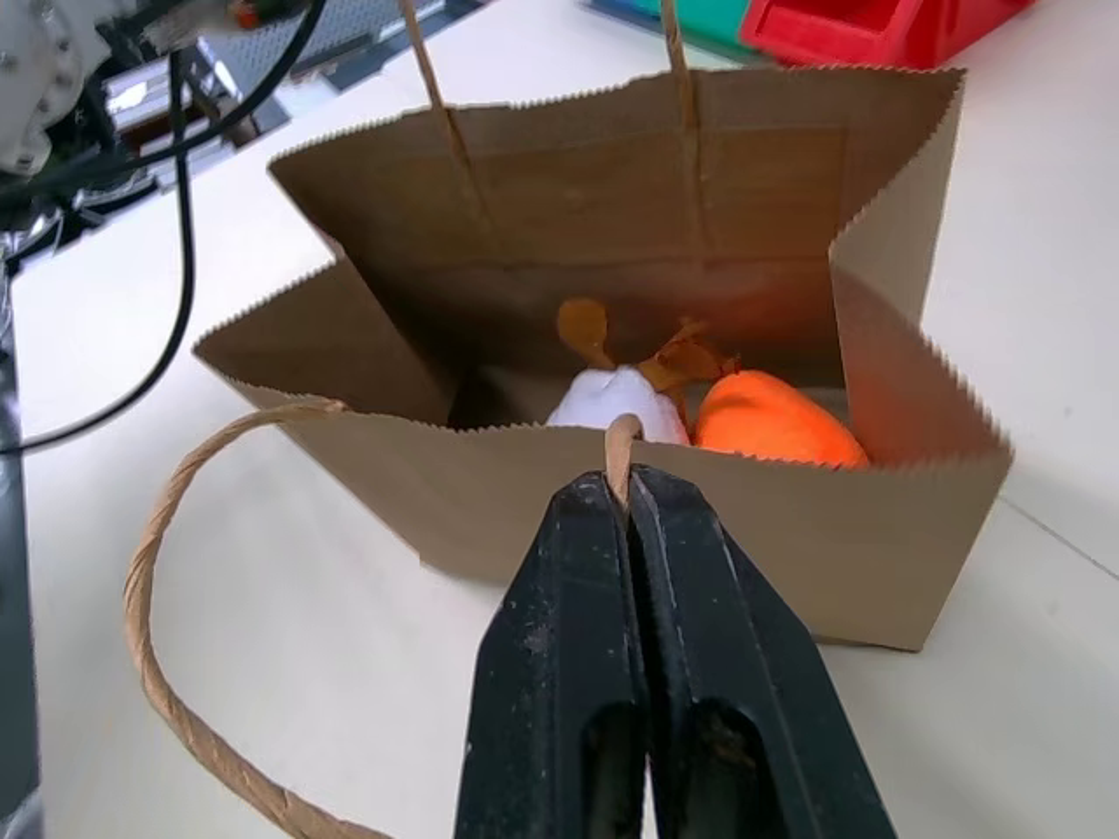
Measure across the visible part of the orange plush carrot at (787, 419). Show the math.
Real size ≈ 5.2 cm
Edge pixels: (704, 404), (846, 431)
Apparent size = √((846 − 704)² + (431 − 404)²) = 145 px
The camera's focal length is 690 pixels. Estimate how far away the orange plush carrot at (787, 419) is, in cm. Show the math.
Depth = focal length × real size / apparent size = 690 × 5.2 / 145 = 24.7 cm
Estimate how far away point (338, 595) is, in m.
0.306
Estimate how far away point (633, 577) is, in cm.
7.6
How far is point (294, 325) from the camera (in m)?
0.245
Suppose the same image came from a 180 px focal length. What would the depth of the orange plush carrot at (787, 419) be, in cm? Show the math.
Depth = focal length × real size / apparent size = 180 × 5.2 / 145 = 6.5 cm
